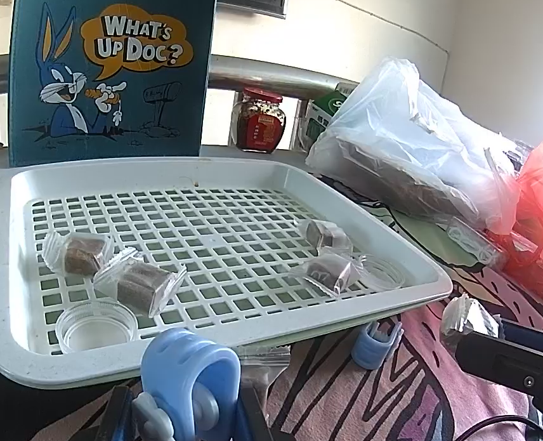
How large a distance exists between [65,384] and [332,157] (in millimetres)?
483

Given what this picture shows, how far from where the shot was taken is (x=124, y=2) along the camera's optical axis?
1.352ft

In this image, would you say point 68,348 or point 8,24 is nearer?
point 68,348

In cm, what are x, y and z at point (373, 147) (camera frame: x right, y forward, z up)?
(14.8, 54.0, 10.6)

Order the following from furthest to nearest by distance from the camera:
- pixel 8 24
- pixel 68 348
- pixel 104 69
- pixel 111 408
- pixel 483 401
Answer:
pixel 8 24 → pixel 104 69 → pixel 483 401 → pixel 68 348 → pixel 111 408

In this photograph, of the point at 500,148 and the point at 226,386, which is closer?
the point at 226,386

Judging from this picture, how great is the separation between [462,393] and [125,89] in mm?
477

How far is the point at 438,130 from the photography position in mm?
493

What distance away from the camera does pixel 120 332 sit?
18.0 centimetres

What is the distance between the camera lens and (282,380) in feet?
0.653

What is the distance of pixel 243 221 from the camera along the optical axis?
0.341m

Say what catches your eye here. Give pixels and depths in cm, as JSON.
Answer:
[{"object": "wrapped brown candy", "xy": [467, 316], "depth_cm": 16.2}, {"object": "white slotted tray", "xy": [26, 355], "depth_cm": 12.5}, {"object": "light blue clip", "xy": [188, 380], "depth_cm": 9.0}]

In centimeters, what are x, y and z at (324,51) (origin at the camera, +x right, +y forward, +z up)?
(30.8, 188.5, 87.4)

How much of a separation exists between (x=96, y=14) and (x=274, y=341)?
1.438ft

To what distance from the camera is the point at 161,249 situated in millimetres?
270

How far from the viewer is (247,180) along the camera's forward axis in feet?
1.387

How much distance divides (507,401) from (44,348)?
0.304m

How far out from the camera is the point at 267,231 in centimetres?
33.4
